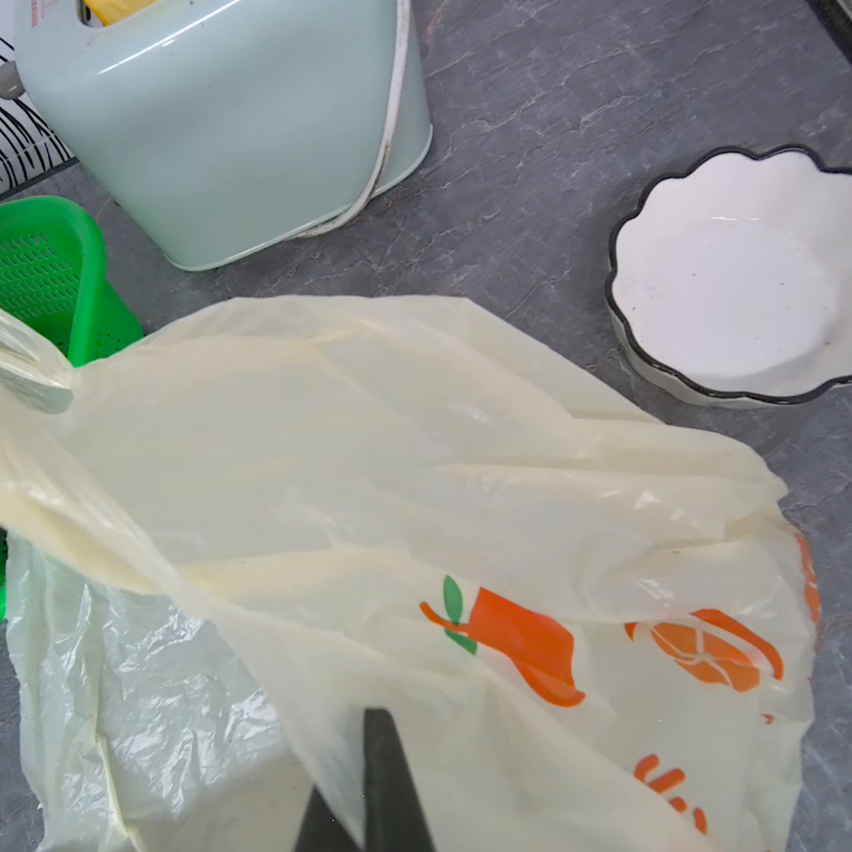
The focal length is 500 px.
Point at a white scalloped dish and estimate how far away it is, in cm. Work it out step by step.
Location: (763, 271)
Endpoints: (755, 157), (771, 404)
Apparent span = √((771 - 755)² + (404 - 157)²) = 248 px
Actual span ≈ 13.1 cm
Depth = focal length · actual span / apparent span = 500 · 13.1 / 248 = 26.4 cm
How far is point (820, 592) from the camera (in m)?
0.259
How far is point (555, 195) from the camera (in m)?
0.353
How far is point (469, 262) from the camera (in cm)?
35.7
